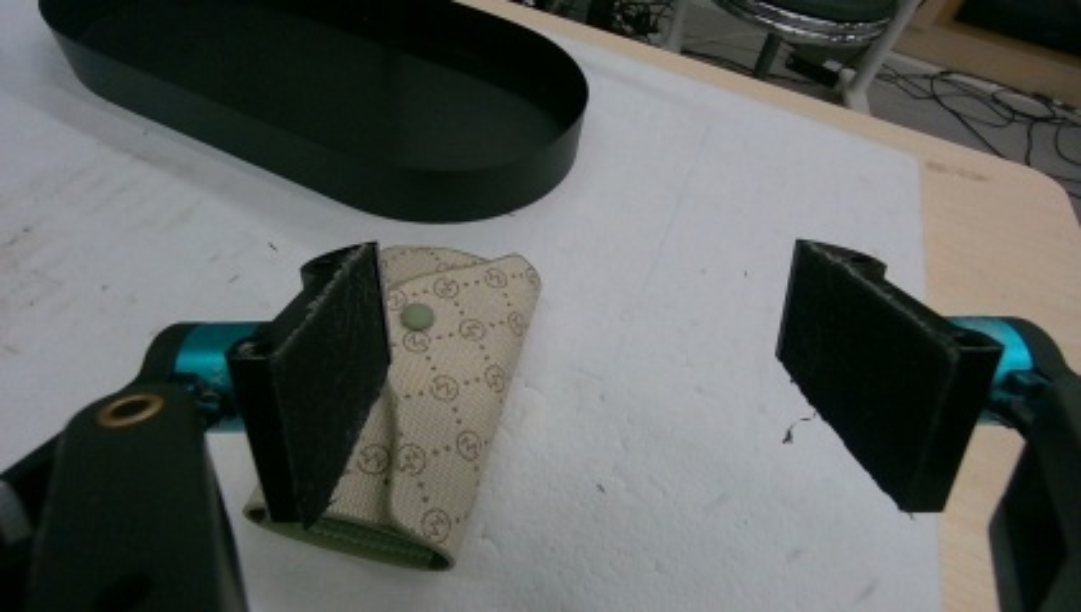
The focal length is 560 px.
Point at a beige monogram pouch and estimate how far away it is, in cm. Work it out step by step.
Pixel: (460, 297)
Opposite edges: (345, 548), (444, 250)
Size in the image = sqrt((444 - 345)**2 + (548 - 250)**2) = 314 px
True size ~ 10.2 cm
Distance from the camera = focal length * true size / size in the image = 560 * 10.2 / 314 = 18.2 cm
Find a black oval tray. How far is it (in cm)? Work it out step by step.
Pixel: (404, 103)
Opposite edges: (133, 110), (582, 110)
Size in the image = 582 - 133 = 449 px
True size ~ 22.4 cm
Distance from the camera = focal length * true size / size in the image = 560 * 22.4 / 449 = 27.9 cm
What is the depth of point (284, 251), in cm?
22.7
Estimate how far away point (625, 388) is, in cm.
20.7
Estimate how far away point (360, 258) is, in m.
0.100
